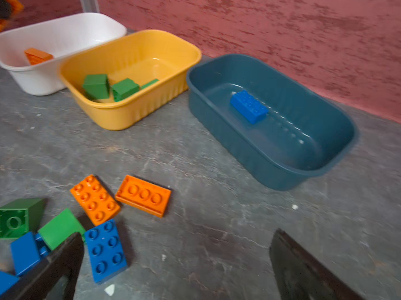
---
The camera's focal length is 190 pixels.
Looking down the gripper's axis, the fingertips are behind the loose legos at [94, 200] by twelve centimetres.
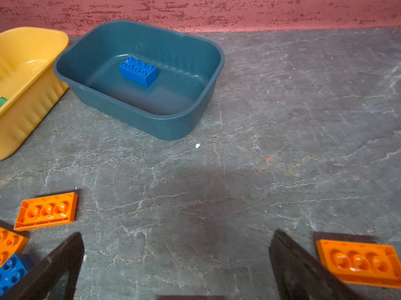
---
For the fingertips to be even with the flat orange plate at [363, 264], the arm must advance four centimetres.
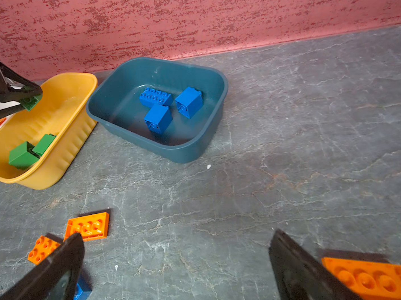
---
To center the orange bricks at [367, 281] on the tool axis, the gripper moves nineteen centimetres to the right and eleven centimetres down.
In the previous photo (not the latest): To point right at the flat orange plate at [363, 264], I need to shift eighteen centimetres to the right and nine centimetres down.
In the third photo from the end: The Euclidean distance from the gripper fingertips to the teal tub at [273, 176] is nineteen centimetres.
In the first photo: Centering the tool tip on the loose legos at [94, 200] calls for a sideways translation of ten centimetres to the left.
